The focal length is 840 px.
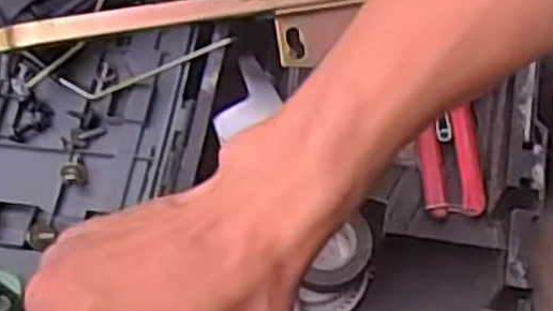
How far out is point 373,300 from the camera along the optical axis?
560 mm

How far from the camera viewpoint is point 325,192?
1.002ft

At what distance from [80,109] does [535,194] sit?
1.048ft

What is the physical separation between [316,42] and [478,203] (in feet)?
0.517

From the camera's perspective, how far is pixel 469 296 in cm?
55.7

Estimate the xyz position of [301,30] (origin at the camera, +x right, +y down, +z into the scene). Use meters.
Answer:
(0.017, -0.086, 0.578)

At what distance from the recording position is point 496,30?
0.302 meters

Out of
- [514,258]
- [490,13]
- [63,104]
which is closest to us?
[490,13]

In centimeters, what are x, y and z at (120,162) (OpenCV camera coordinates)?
(-10.8, 0.5, 59.4)

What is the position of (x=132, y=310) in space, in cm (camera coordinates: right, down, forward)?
(-5.0, 5.4, 29.6)

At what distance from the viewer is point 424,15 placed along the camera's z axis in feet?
1.009

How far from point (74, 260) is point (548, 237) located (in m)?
0.367

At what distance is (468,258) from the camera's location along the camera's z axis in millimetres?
562

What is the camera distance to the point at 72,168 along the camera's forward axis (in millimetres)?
587

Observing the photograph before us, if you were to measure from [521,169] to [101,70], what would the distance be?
1.008 feet

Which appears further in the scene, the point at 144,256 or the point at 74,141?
the point at 74,141

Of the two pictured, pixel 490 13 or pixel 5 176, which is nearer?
pixel 490 13

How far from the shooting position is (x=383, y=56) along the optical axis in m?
0.310

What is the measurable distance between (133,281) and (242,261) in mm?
39

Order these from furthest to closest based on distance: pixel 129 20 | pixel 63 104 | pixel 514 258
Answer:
pixel 63 104 → pixel 129 20 → pixel 514 258

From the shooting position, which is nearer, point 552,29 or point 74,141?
point 552,29

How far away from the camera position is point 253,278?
306 millimetres

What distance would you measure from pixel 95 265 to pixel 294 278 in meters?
0.072
